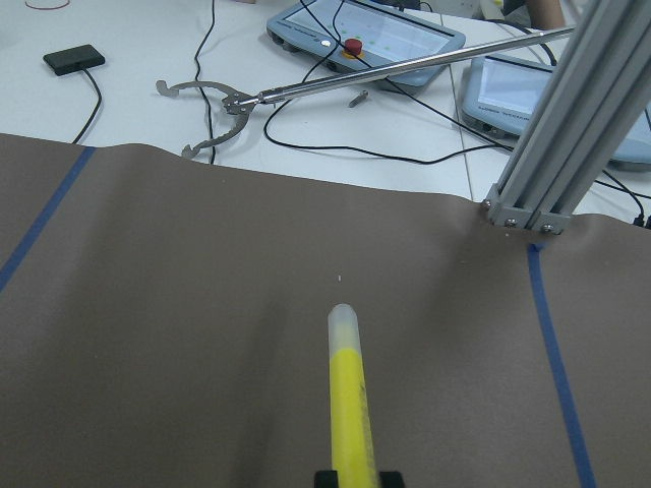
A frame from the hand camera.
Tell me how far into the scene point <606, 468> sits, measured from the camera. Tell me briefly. Point <606, 468> sits about 28.6 cm away.
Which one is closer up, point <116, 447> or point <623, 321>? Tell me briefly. Going with point <116, 447>.
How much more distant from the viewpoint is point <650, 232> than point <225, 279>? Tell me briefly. Around 8.8 cm deeper.
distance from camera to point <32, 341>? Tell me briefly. Maybe 29.8 cm.
